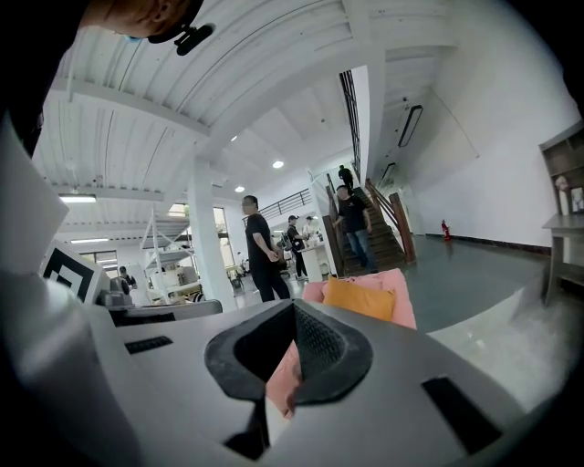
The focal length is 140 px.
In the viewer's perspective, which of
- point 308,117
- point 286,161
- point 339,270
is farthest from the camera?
point 286,161

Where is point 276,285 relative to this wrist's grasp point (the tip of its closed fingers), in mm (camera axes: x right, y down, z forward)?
(-208, 606, 1538)

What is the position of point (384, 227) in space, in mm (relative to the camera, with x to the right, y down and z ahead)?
(2352, -119, 3170)

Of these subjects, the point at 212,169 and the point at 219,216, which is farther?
the point at 219,216

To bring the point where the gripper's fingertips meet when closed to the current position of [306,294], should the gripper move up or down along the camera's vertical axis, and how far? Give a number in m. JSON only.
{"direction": "down", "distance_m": 0.365}

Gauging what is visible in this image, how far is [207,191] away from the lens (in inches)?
62.54

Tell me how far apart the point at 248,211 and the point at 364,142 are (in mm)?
2759

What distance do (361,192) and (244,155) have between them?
17.683 feet

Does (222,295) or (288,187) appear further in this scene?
(288,187)

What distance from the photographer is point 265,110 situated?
4.006ft

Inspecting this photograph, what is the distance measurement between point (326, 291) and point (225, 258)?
6.577 meters

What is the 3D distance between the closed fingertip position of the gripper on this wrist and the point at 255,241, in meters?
1.478

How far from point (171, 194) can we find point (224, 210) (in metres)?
5.314

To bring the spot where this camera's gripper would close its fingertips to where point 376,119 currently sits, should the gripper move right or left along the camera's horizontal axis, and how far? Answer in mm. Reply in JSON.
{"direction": "right", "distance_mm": 1289}

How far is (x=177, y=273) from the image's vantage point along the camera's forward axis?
4.268 ft

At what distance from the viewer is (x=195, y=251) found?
1430mm

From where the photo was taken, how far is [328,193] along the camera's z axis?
15.217 feet

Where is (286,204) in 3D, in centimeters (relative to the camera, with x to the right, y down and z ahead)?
(-34.7, -151.1, 746.7)

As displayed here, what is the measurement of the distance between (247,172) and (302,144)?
312.7cm

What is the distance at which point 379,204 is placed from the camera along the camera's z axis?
379.2cm

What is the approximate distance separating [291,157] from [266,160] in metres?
1.266

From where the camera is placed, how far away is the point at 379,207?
379.5 centimetres

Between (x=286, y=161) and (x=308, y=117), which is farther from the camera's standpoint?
(x=286, y=161)

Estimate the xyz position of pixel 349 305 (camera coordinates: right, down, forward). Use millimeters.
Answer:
(278, 358, 602)

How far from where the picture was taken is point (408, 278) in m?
1.582

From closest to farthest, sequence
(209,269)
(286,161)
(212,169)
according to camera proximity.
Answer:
(209,269) < (212,169) < (286,161)

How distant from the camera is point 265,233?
1.613m
